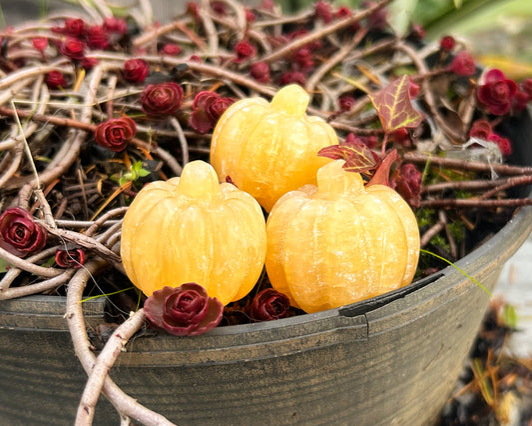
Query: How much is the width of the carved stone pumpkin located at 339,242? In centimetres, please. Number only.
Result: 5.0
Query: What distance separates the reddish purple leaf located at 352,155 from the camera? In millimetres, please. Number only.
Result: 268
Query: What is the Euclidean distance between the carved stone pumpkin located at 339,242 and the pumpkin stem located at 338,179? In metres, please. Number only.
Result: 0.021
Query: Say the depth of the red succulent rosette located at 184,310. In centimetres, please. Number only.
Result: 24.2
